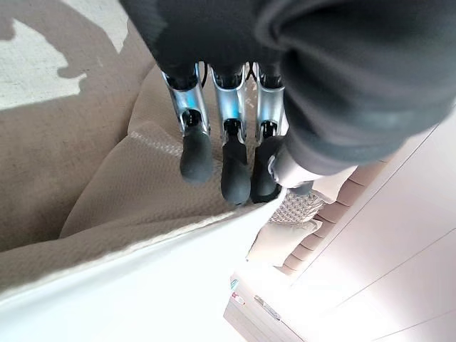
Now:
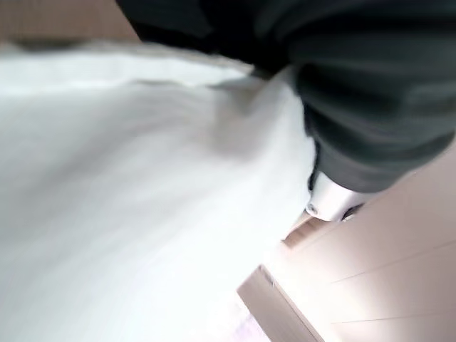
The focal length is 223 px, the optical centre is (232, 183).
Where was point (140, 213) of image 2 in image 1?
out of view
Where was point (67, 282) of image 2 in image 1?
out of view
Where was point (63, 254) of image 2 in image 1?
out of view
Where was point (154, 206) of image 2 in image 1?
out of view
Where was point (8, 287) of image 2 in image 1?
out of view
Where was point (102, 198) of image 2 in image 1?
out of view
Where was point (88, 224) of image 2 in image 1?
out of view
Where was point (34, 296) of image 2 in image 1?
out of view
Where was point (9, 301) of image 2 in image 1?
out of view
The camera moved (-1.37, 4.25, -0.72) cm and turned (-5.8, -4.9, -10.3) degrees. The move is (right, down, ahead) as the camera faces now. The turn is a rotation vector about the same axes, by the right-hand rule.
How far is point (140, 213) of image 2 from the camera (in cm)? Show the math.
Same point in image 1: out of view, so can't triangulate
Estimated depth ≈ 8.1 cm
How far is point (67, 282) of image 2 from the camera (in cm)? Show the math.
Same point in image 1: out of view, so can't triangulate
Estimated depth ≈ 6.7 cm
